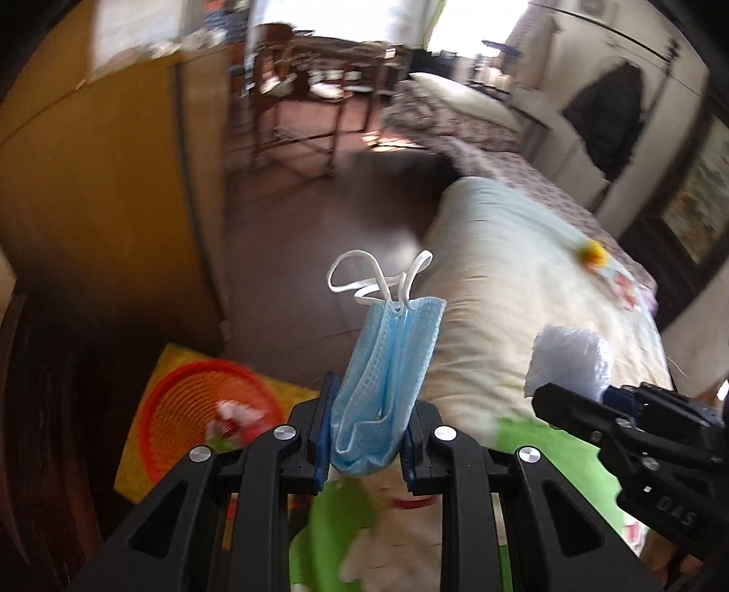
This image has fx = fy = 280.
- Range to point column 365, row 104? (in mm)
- 2483 millimetres.
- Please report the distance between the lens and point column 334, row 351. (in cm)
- 76.6 centimetres.
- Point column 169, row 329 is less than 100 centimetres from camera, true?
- Yep.
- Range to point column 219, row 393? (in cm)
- 37.8 centimetres.
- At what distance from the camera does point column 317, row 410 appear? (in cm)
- 8.9 centimetres.
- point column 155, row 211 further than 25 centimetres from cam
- Yep.
